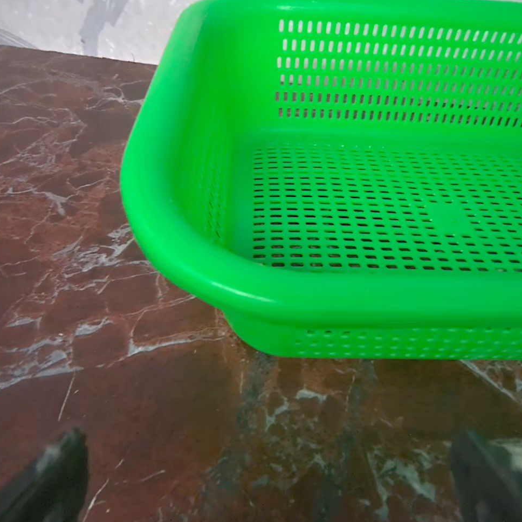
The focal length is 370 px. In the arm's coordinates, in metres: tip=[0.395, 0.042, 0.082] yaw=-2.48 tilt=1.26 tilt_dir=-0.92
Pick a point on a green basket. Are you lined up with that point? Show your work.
Green basket: at (431, 178)
Where the gripper would land, going straight down: (251, 513)
Gap right in the image: about 0.137 m
Gap up in the image: about 0.202 m
Image right, in the arm's axes = (cos(yaw), sin(yaw)) = (cos(-2.48), sin(-2.48)) = (-0.789, -0.614)
Image up, in the arm's axes = (-sin(yaw), cos(yaw)) = (0.614, -0.789)
Move = gap right * image right + gap up * image up = 0.137 * (-0.789, -0.614) + 0.202 * (0.614, -0.789) = (0.016, -0.243) m
Goal = tip + move = (0.395, 0.042) + (0.016, -0.243) = (0.411, -0.201) m
Distance to move = sqrt(0.016^2 + (-0.243)^2) = 0.244 m
Lined up (within 0.02 m)? 0.244 >= 0.02, so no
